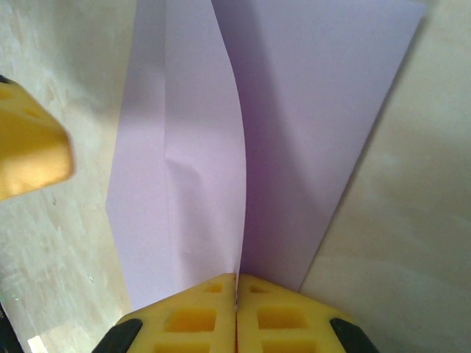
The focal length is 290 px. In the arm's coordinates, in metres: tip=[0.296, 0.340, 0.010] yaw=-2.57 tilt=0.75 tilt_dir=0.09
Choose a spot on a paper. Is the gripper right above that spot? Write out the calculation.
Paper: pixel (294, 110)
Spot straight below the gripper: (240, 287)
Error right in the image ≈ 0.019 m
Error up in the image ≈ 0.054 m
Image right, in the arm's axes = (cos(yaw), sin(yaw)) = (cos(-2.57), sin(-2.57)) = (-0.841, -0.541)
Image up, in the arm's axes = (-sin(yaw), cos(yaw)) = (0.541, -0.841)
Move = error right × image right + error up × image up = 0.019 × (-0.841, -0.541) + 0.054 × (0.541, -0.841) = (0.013, -0.056) m
Target = tip + move = (0.296, 0.340) + (0.013, -0.056) = (0.309, 0.284) m
Length of the move = √(0.013² + (-0.056)²) = 0.057 m
Lined up (within 0.02 m)? 0.057 ≥ 0.02, so no
